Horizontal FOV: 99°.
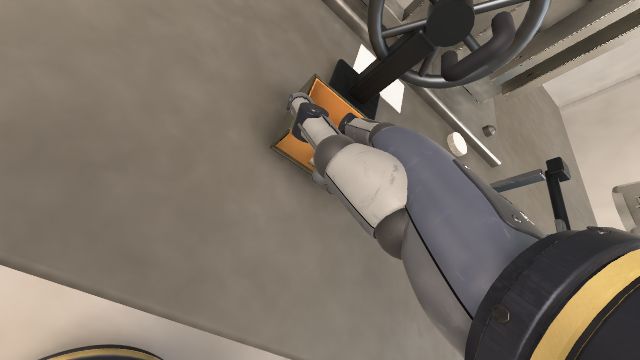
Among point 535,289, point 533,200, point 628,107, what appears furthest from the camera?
point 628,107

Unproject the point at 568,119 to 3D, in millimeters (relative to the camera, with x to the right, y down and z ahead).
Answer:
(2848, -693, 3136)

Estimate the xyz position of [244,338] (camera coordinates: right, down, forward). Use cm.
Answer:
(-6.9, 14.5, 25.0)

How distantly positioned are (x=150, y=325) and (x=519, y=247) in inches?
39.68

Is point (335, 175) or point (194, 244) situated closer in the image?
point (335, 175)

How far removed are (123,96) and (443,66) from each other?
0.307 meters

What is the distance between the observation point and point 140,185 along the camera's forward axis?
241 mm

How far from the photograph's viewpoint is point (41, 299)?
69.9cm

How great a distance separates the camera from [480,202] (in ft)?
0.275

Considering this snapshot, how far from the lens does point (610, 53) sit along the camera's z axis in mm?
2727

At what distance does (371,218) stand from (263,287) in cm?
21.2

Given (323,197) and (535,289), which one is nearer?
(535,289)

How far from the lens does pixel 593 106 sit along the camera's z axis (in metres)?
2.992

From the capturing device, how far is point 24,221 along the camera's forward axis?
192mm

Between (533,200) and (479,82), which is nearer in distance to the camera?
(479,82)

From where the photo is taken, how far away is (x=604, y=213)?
7.991ft

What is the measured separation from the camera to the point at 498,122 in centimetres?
89.9

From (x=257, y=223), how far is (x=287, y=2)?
0.374 meters

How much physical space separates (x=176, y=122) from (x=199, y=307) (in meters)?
0.178

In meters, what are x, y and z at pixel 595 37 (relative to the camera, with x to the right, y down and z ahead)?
(0.544, -0.281, 0.540)

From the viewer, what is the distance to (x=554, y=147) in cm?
126.8

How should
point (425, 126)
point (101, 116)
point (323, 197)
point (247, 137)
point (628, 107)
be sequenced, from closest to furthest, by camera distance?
1. point (101, 116)
2. point (247, 137)
3. point (323, 197)
4. point (425, 126)
5. point (628, 107)

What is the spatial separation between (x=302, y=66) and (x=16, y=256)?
37.1 centimetres
